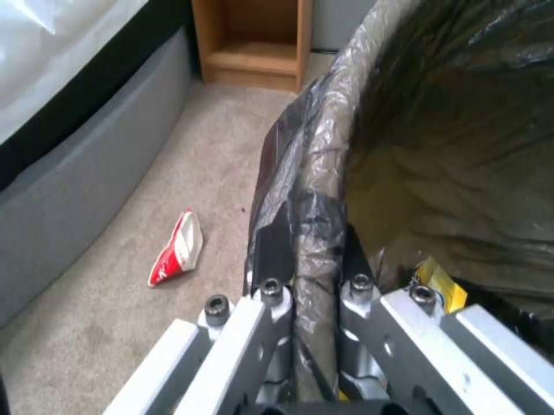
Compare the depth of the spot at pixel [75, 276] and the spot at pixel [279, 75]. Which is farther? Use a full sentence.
As for the spot at pixel [75, 276] and the spot at pixel [279, 75], the farther away is the spot at pixel [279, 75].
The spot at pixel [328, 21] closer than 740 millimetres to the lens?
No.
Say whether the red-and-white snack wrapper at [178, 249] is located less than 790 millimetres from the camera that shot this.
Yes.
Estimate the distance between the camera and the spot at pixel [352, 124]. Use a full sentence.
Seen from the camera, the spot at pixel [352, 124] lies at a depth of 115 millimetres.
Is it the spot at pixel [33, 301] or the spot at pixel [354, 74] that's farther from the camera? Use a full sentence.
Ranking the spot at pixel [33, 301] and the spot at pixel [354, 74] by depth, the farther comes out as the spot at pixel [33, 301].
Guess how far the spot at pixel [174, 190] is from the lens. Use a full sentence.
The range from the camera to the spot at pixel [174, 190] is 791 millimetres.
